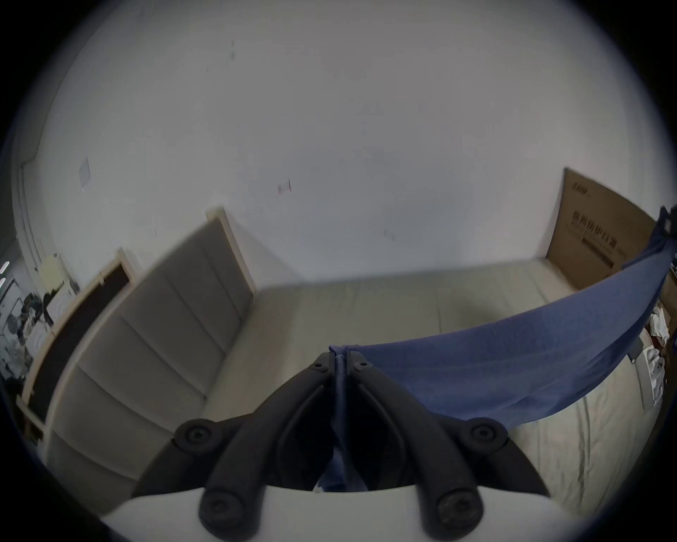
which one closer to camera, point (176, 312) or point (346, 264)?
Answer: point (176, 312)
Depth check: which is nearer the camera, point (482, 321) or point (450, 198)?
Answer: point (482, 321)
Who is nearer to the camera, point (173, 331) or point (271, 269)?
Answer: point (173, 331)
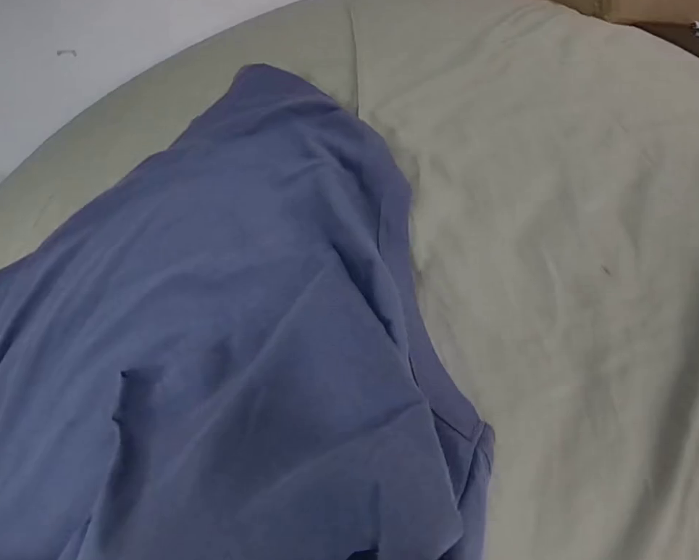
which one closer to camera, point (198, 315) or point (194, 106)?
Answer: point (198, 315)
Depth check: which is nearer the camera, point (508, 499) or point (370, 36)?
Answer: point (508, 499)
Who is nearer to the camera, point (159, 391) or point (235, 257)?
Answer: point (159, 391)
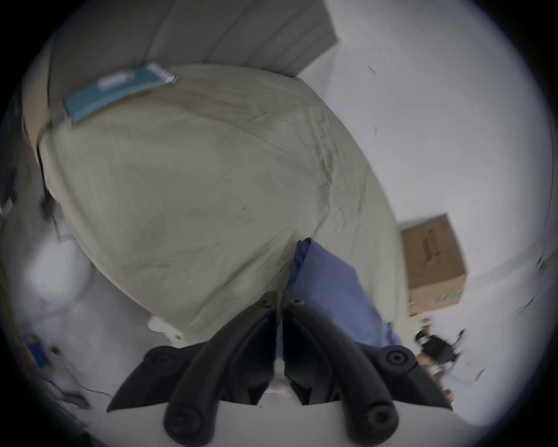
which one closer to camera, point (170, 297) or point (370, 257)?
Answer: point (170, 297)
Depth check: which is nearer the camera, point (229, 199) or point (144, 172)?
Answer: point (144, 172)
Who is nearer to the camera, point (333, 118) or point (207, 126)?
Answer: point (207, 126)
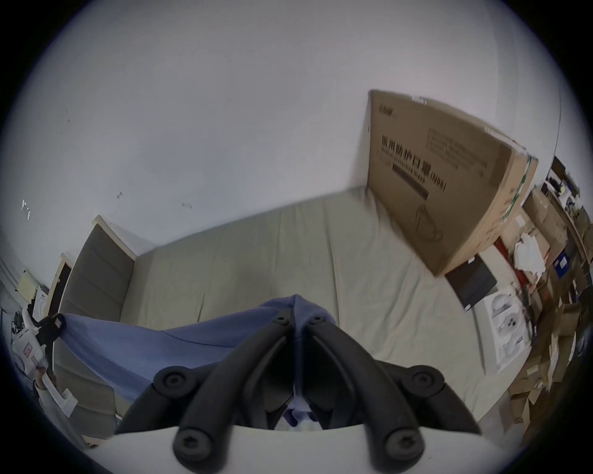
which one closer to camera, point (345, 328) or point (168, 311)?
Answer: point (345, 328)
